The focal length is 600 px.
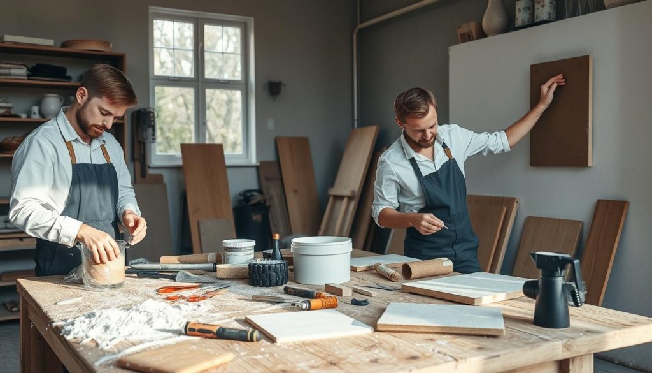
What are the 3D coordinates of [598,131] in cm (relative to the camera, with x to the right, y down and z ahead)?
(166, -33, 362)

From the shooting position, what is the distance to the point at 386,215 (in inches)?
115

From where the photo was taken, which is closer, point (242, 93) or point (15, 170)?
point (15, 170)

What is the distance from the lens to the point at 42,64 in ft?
16.7

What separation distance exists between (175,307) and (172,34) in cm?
480

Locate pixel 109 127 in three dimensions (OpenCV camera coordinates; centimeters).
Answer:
(-92, -25, 252)

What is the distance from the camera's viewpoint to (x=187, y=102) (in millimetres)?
6188

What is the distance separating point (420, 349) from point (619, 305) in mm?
2754

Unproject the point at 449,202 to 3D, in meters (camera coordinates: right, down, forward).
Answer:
(0.62, 0.08, 2.99)

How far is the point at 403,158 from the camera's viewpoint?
305 cm

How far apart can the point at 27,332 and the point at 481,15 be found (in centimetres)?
415

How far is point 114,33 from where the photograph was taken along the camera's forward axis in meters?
5.66

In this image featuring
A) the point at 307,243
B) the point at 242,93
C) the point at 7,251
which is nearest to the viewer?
the point at 307,243

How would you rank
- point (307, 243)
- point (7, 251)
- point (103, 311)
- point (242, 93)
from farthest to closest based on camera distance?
point (242, 93)
point (7, 251)
point (307, 243)
point (103, 311)

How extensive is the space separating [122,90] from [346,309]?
4.36 feet

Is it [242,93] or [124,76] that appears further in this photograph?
[242,93]

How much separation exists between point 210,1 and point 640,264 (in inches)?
184

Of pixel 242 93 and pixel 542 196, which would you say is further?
pixel 242 93

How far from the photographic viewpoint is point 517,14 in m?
4.18

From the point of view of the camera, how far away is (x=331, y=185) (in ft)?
22.5

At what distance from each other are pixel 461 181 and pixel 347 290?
134 centimetres

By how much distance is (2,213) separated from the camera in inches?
205

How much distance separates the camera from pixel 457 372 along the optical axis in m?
1.34
